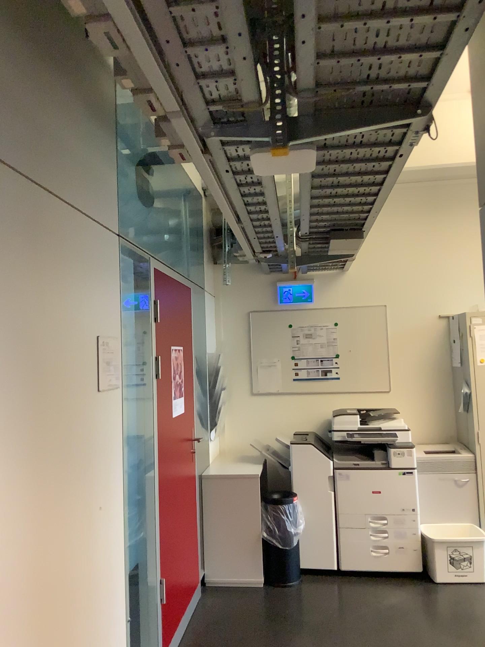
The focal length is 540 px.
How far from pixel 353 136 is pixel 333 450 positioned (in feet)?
9.37

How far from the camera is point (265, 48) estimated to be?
137 centimetres

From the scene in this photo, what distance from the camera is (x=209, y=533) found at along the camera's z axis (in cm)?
385

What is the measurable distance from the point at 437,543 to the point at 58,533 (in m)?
3.00

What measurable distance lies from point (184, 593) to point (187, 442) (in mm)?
868

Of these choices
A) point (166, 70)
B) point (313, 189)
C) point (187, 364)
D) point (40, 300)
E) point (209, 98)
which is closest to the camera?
point (166, 70)

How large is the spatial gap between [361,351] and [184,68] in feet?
11.9

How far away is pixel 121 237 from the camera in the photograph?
256 cm

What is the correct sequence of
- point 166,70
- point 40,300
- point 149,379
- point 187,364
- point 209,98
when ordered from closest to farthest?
1. point 166,70
2. point 209,98
3. point 40,300
4. point 149,379
5. point 187,364

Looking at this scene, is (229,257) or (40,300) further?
(229,257)

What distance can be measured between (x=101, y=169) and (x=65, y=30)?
1.72 ft

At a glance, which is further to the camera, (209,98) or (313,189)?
(313,189)

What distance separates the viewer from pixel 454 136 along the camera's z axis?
411 centimetres

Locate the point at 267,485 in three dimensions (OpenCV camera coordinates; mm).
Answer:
(194, 1246, 3969)

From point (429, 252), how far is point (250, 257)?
5.50 feet

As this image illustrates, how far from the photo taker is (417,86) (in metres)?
1.45

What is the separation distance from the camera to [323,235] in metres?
3.50

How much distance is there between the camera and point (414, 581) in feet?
12.2

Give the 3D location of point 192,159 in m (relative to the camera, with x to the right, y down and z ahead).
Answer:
(-0.18, -0.57, 1.95)

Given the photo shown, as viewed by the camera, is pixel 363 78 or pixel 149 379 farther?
pixel 149 379

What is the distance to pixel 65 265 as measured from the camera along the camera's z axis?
182 cm

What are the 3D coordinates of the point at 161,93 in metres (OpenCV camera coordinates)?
(-0.21, -0.60, 1.44)

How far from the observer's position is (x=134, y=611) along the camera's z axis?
228 centimetres
